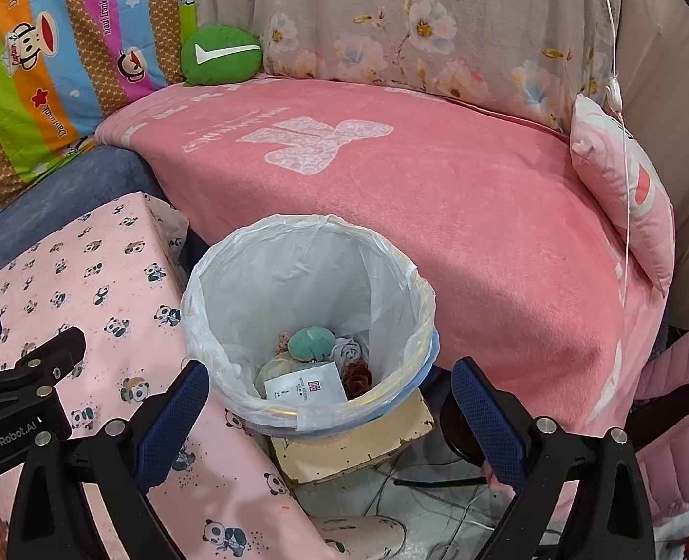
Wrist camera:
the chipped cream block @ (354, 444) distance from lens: 42.6 centimetres.
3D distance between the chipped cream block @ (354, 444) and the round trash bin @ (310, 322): 21.3 centimetres.
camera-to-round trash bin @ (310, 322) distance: 49.2 centimetres.
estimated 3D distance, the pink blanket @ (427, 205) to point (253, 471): 35.3 centimetres.
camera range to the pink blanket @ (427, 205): 37.5 centimetres.
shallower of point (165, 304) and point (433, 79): Point (165, 304).
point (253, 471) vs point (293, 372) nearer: Point (253, 471).
